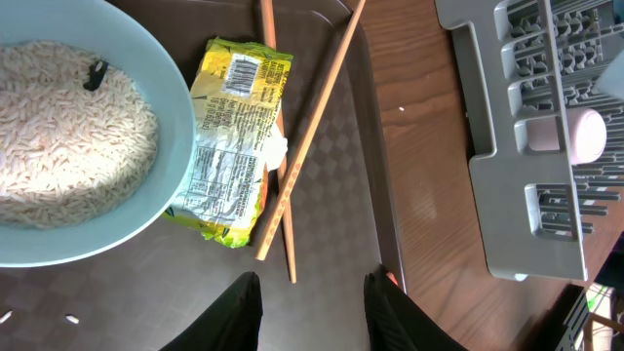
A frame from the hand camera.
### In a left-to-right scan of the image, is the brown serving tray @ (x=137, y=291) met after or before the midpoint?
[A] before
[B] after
A

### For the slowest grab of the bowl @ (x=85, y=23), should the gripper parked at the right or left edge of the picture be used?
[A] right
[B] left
A

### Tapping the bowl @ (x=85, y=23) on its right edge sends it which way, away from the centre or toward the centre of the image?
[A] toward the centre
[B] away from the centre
B

